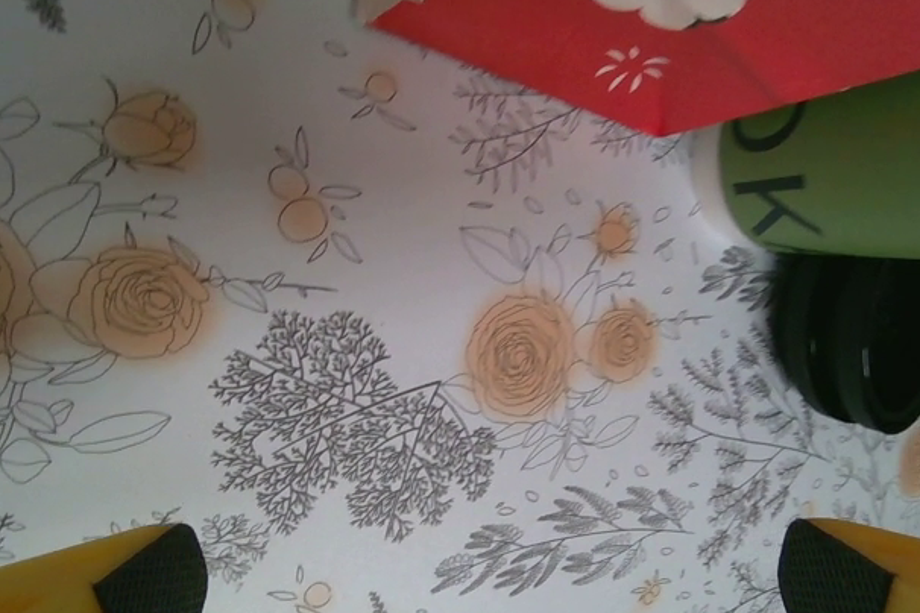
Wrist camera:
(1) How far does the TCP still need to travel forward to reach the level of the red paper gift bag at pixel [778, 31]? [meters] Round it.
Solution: Around 0.08 meters to go.
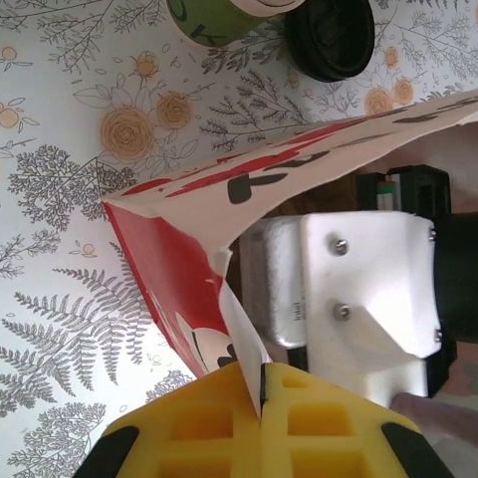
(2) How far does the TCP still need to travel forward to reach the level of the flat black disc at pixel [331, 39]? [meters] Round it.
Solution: Around 0.33 meters to go.
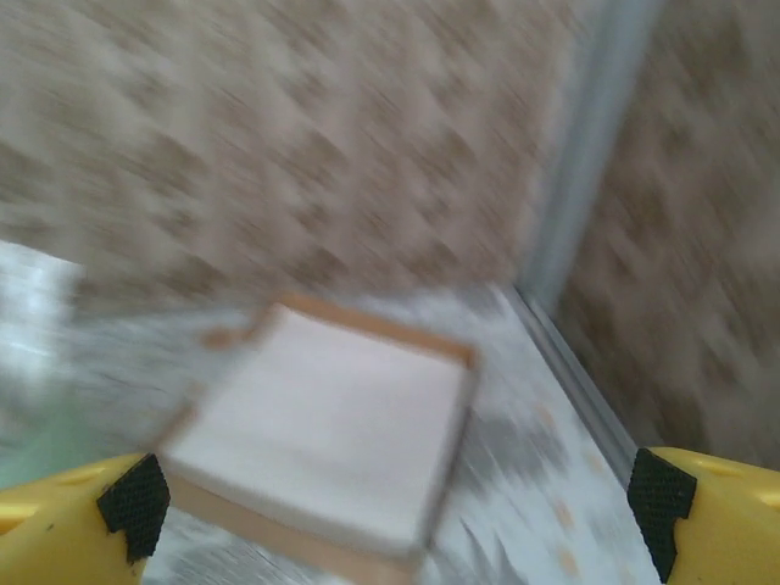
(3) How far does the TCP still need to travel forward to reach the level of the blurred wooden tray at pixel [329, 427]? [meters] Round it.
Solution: Around 0.23 meters to go.
